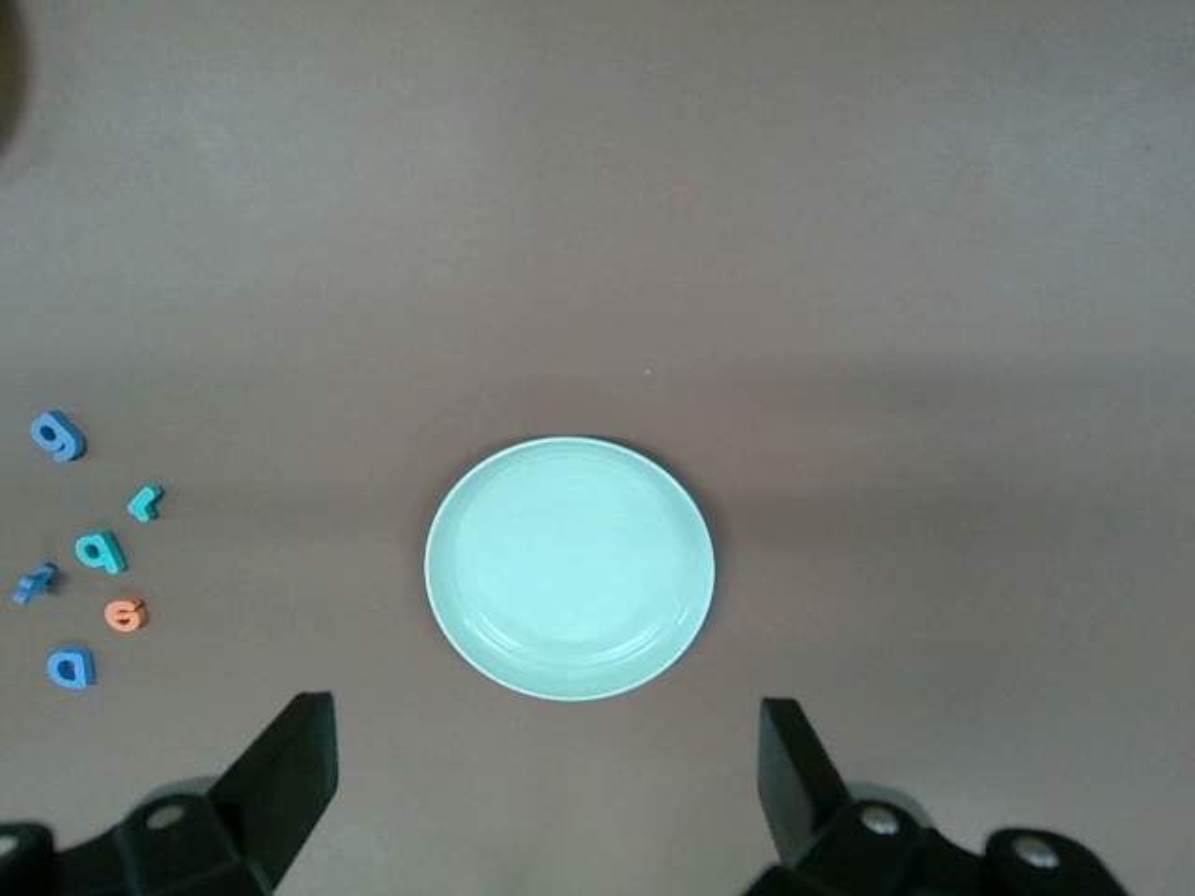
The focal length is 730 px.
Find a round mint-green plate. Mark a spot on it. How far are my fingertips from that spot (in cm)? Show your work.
Where the fingertips would meet: pixel (554, 713), depth ≈ 16.4 cm
Round mint-green plate: pixel (570, 559), depth ≈ 51.5 cm
Ahead = object depth − fingertip depth = 51.5 − 16.4 = 35.1 cm
Right of the fingertips ≈ -1.2 cm
Down from the fingertips ≈ 1.7 cm
Distance = √(ahead² + right² + down²) = √(35.1² + (-1.2)² + 1.7²) = 35.2 cm
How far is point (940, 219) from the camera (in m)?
0.449
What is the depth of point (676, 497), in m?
0.483
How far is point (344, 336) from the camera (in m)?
0.479
